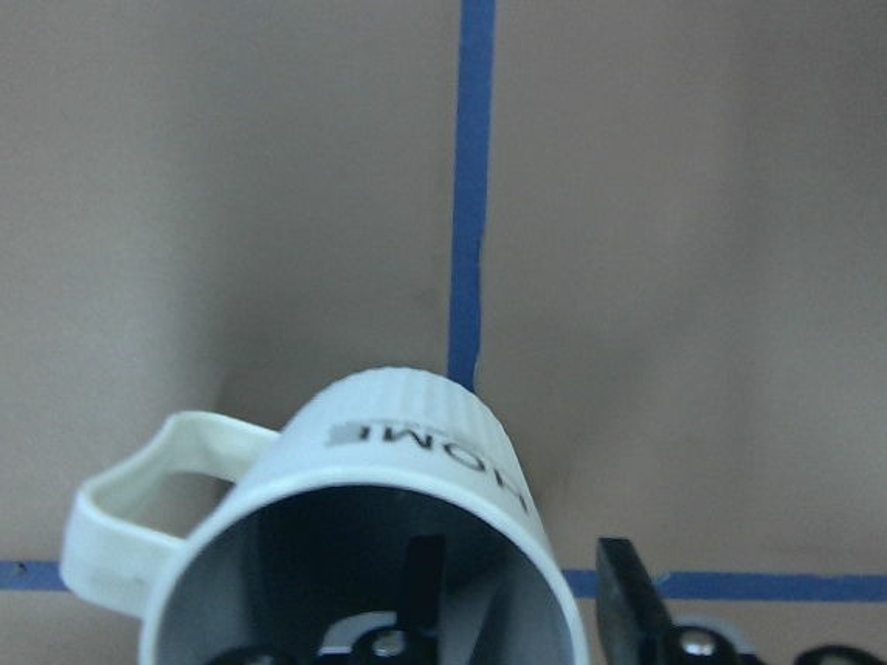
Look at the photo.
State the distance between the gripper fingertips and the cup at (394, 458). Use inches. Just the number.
1.6
